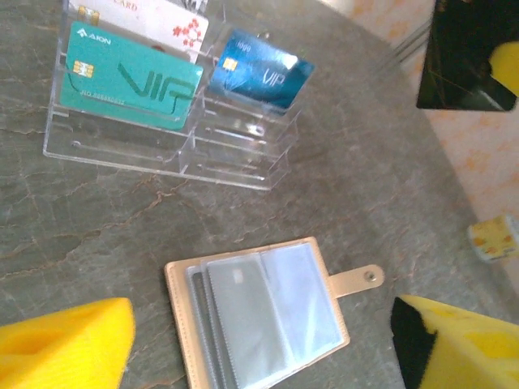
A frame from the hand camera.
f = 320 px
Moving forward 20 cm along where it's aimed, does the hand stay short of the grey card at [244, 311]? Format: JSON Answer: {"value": false}
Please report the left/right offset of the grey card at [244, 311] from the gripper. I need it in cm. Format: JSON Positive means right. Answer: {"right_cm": -1.1}
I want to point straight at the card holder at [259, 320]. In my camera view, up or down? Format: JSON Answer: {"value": "down"}
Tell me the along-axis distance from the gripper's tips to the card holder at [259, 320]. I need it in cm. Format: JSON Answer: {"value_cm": 11.1}
